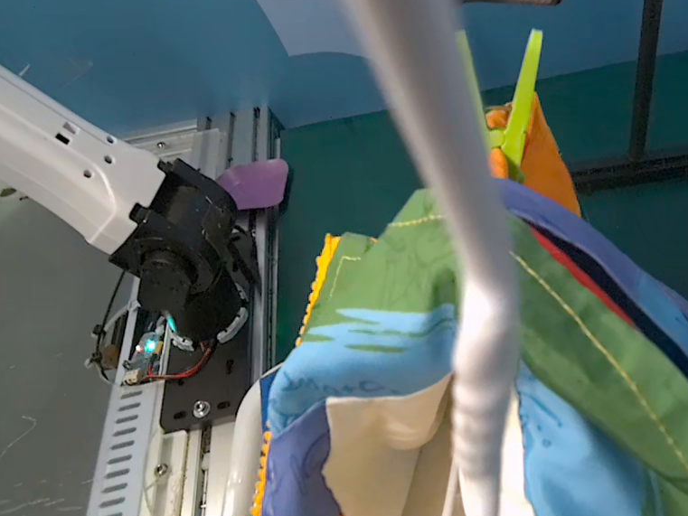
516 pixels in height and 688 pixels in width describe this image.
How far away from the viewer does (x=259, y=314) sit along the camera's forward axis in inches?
23.64

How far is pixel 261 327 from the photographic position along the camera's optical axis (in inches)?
23.21

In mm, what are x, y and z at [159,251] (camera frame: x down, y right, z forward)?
(-4, -131, 489)

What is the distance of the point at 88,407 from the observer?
583 millimetres

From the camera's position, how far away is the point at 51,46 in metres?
0.78

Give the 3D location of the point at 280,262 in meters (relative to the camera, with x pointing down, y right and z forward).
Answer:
(0.004, -0.058, 0.650)

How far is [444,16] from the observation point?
4.6cm

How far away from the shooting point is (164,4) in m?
0.74

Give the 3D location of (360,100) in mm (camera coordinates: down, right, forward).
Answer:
(-189, 29, 795)

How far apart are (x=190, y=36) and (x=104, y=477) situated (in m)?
0.47

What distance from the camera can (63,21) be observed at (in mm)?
754

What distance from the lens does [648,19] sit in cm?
49.5

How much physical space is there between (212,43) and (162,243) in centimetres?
36.4

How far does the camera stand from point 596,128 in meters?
0.69
